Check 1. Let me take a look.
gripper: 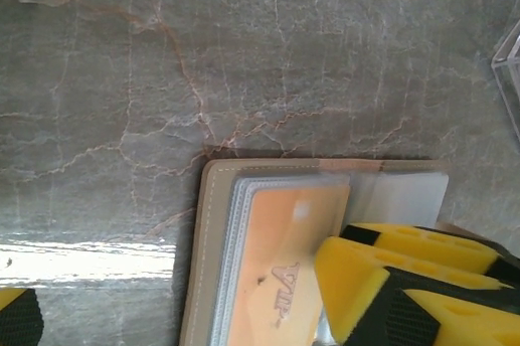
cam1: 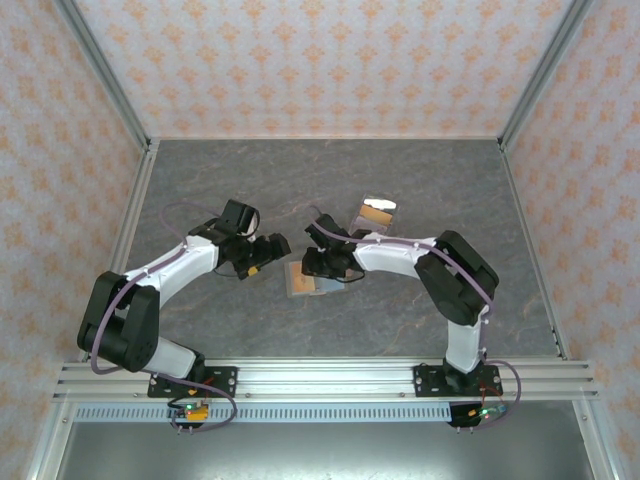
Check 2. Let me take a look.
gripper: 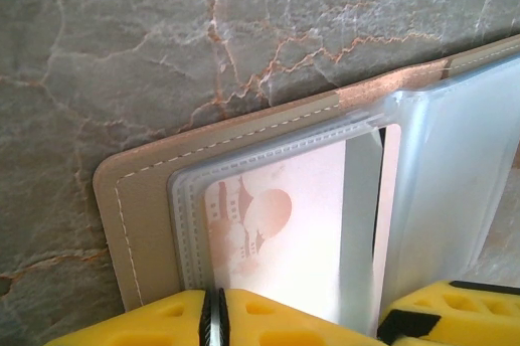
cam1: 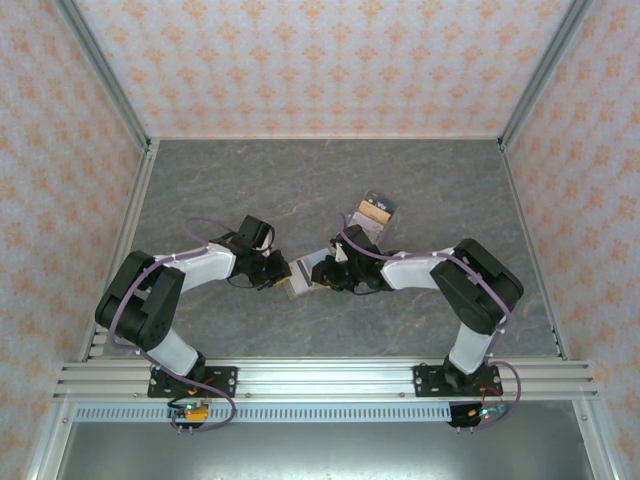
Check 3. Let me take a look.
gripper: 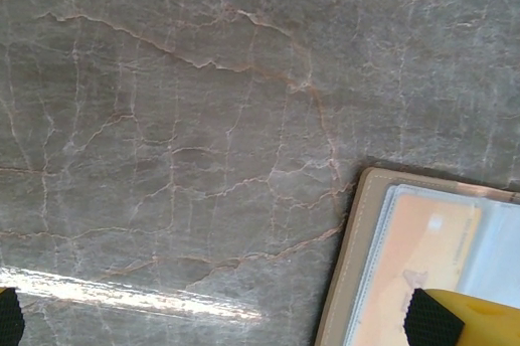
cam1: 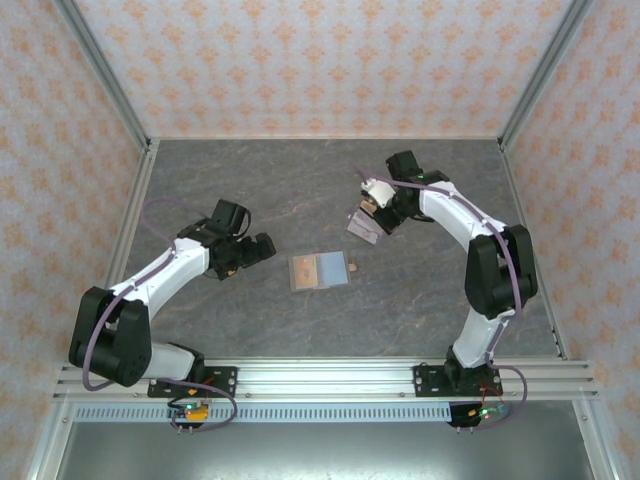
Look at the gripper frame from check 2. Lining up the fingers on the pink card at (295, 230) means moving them 0.020 m right and 0.014 m up.
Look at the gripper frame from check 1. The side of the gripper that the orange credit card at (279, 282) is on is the right.
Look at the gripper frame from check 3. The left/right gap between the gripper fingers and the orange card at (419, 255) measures 0.098 m right.
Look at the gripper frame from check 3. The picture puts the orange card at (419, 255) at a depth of 0.187 m.
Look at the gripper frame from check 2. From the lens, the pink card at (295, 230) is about 0.097 m away.
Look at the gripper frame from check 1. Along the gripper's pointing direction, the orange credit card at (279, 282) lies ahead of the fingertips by 0.064 m.
